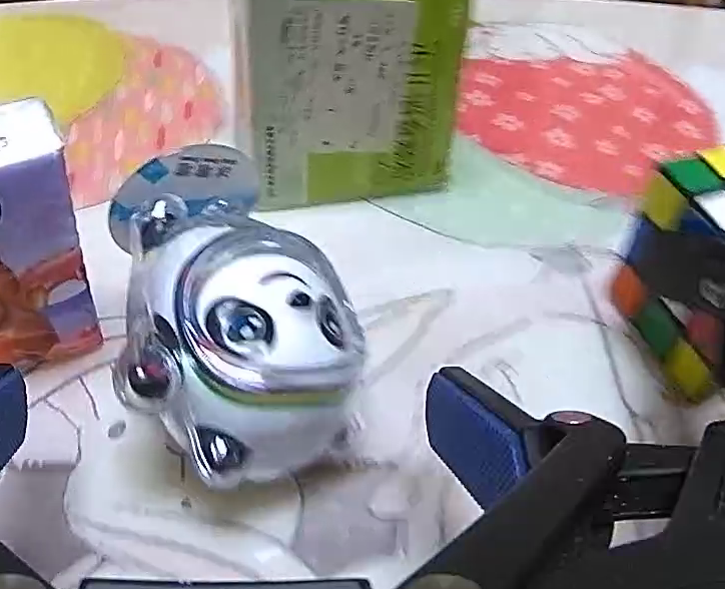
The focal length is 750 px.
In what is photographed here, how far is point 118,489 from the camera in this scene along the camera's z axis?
16.0cm

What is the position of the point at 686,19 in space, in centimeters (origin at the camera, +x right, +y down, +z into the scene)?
(19.6, -15.3, 39.0)

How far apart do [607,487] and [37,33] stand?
0.324 m

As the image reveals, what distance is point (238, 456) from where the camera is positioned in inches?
5.52

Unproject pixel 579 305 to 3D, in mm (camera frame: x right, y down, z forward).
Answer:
(64, 4, 215)

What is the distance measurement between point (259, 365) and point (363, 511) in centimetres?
4.9

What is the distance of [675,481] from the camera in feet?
0.307

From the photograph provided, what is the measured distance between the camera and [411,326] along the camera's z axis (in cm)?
20.4

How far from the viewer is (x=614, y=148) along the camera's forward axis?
0.917 ft

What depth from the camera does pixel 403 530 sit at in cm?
16.1

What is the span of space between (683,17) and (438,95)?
265 millimetres

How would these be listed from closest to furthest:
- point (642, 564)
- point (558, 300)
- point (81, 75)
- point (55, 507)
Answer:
1. point (642, 564)
2. point (55, 507)
3. point (558, 300)
4. point (81, 75)

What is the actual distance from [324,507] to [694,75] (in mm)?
290

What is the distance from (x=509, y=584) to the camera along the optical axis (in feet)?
0.224

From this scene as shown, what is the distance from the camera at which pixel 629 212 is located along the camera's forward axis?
250 millimetres

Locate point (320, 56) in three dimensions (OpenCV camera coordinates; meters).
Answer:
(-0.010, -0.064, 0.196)

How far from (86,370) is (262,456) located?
0.066 m

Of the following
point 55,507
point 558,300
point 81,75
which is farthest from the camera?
point 81,75

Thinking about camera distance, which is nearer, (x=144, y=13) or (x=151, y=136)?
(x=151, y=136)

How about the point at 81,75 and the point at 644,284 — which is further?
the point at 81,75

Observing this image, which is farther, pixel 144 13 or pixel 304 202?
pixel 144 13

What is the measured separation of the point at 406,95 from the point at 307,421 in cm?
11.0

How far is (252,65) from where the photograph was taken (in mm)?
193
